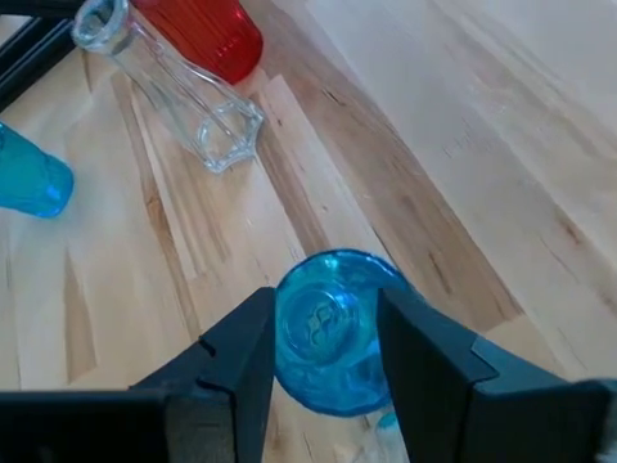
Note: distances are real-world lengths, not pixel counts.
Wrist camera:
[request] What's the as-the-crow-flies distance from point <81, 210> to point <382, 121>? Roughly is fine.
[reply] roughly 27 cm
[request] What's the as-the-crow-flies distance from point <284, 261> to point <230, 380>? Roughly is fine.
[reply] roughly 21 cm
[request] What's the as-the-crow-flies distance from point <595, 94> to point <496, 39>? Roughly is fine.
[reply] roughly 7 cm
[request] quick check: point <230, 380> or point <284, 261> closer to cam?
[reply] point <230, 380>
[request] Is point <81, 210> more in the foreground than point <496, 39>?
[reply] no
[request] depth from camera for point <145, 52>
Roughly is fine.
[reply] roughly 23 cm
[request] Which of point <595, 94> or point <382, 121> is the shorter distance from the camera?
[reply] point <595, 94>
